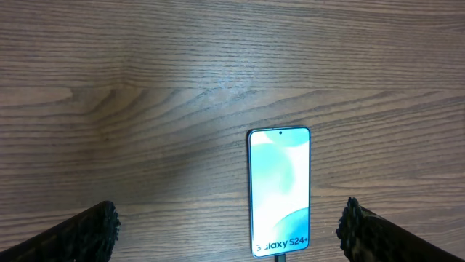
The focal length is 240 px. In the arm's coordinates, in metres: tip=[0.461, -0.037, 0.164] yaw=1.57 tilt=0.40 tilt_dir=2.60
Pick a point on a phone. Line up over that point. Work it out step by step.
Phone: at (278, 145)
Spot straight below the gripper: (198, 144)
Offset right in the image: about 0.090 m
Offset up in the image: about -0.002 m
Image right, in the arm's axes = (cos(yaw), sin(yaw)) = (cos(1.57), sin(1.57)) = (0.001, 1.000)
Image up, in the arm's axes = (-sin(yaw), cos(yaw)) = (-1.000, 0.001)
Move = offset right * image right + offset up * image up = 0.090 * (0.001, 1.000) + (-0.002) * (-1.000, 0.001) = (0.002, 0.090) m
Target = tip + move = (0.461, -0.037) + (0.002, 0.090) = (0.463, 0.053) m
Length of the move = sqrt(0.002^2 + 0.090^2) = 0.090 m
Lined up to begin with (within 0.02 m)? 0.090 >= 0.02, so no
